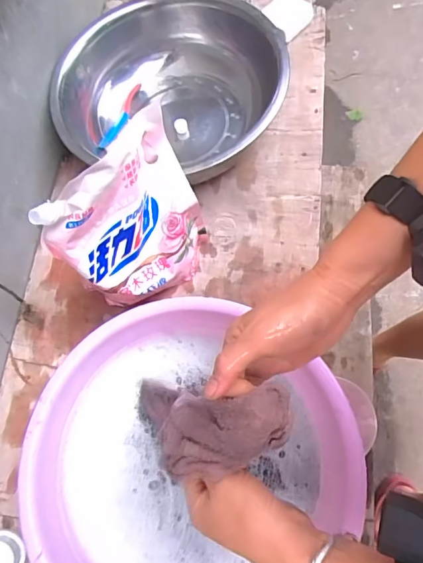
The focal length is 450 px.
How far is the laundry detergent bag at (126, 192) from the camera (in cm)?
58.2
